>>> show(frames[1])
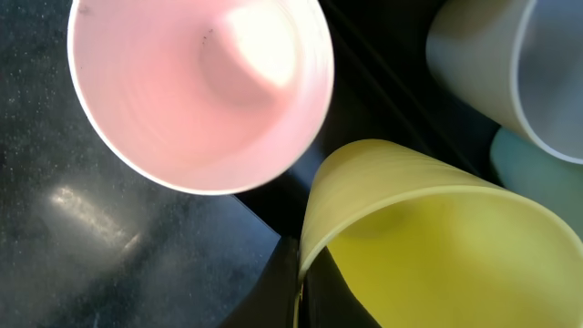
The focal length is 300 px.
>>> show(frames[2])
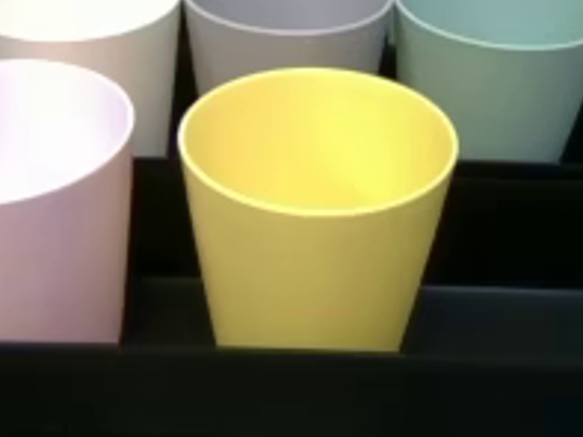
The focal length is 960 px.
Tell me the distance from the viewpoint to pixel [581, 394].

That's 10.3 inches.

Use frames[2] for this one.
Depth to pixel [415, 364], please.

10.1 inches, roughly.

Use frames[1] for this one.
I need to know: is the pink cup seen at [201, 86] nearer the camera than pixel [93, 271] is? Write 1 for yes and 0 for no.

1

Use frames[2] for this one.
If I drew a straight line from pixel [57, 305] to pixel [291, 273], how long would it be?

I'd say 2.7 inches.

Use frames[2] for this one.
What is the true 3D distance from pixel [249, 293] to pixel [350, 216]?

Roughly 1.6 inches in a straight line.

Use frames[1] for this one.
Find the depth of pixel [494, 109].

I'd say 4.4 inches.

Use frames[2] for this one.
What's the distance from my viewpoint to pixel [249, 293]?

10.0 inches or so.

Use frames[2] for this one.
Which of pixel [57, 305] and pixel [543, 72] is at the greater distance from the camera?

Pixel [543, 72] is the more distant one.

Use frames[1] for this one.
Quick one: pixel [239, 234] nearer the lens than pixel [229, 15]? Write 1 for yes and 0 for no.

0

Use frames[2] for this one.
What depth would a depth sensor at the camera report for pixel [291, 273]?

I'd estimate 9.6 inches.

